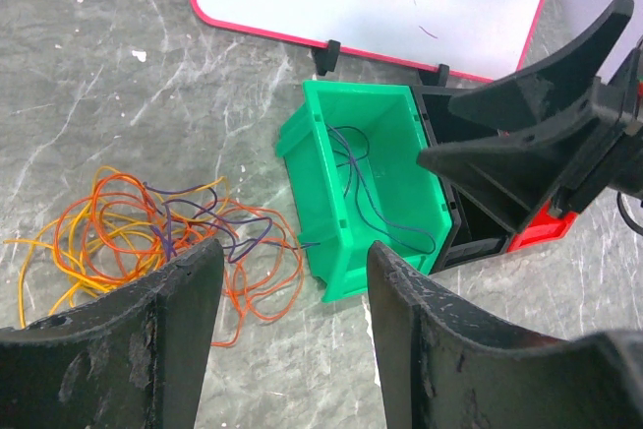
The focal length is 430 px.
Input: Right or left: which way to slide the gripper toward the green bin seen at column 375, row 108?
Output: Pretty sure it's right.
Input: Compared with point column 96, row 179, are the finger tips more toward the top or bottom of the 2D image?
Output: The finger tips are nearer the bottom of the 2D image than point column 96, row 179.
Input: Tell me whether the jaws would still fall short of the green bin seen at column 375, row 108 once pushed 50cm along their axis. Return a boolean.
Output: False
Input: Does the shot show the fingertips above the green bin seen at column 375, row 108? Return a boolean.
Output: False.
